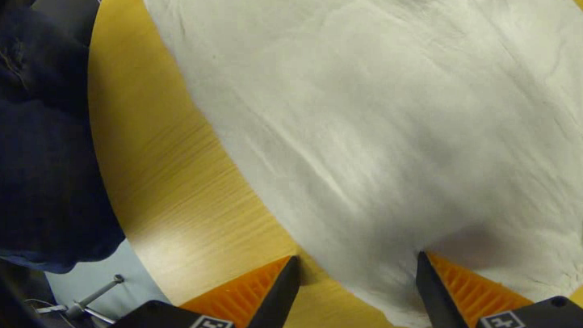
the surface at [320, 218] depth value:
6.0 inches
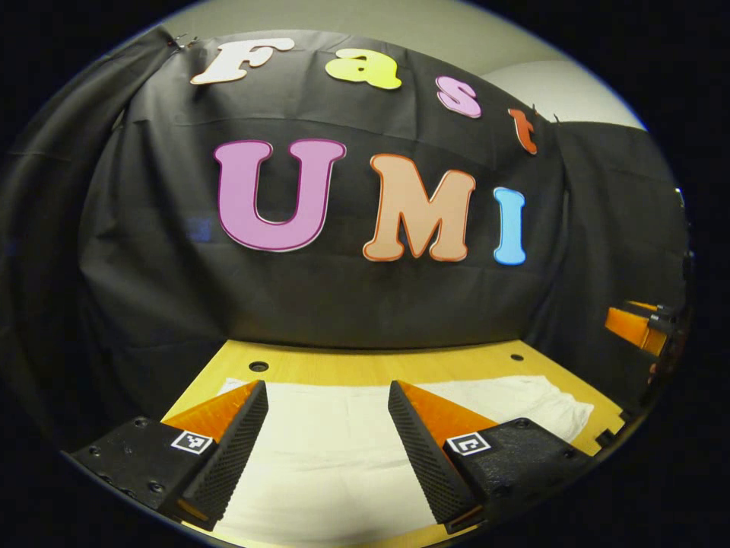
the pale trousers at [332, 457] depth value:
11.6 inches
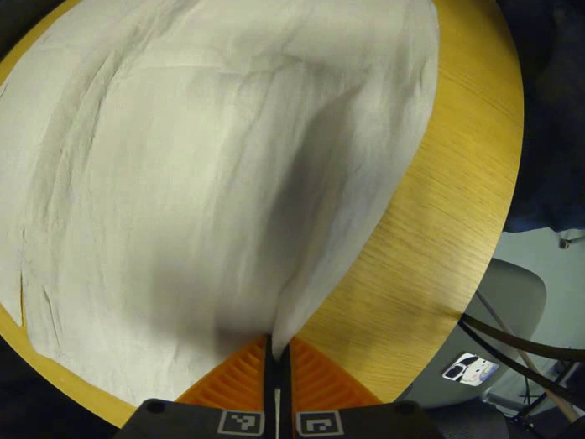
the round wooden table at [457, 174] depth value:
4.9 inches
